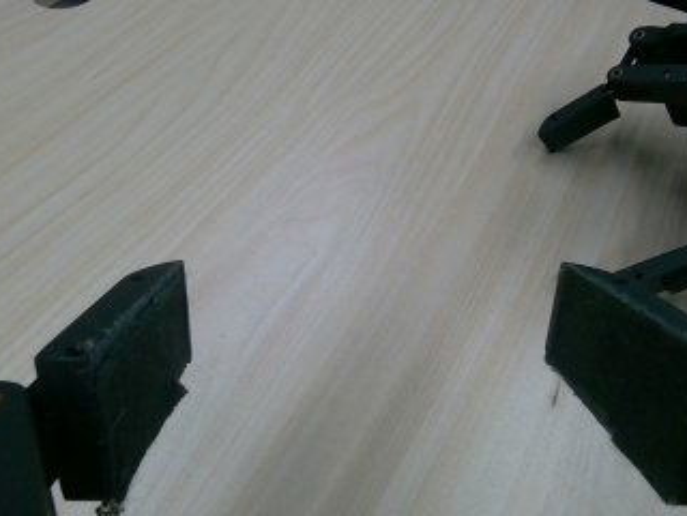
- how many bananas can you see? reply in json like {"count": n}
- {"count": 0}
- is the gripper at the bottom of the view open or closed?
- it's open, with a wide gap between its two jaws.
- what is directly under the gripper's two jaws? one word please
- table
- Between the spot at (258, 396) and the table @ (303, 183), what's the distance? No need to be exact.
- About 119 mm.
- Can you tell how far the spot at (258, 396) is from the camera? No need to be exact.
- About 197 mm.
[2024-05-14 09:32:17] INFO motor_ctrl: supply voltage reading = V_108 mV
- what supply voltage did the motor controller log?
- the logged supply voltage was V_108 mV.
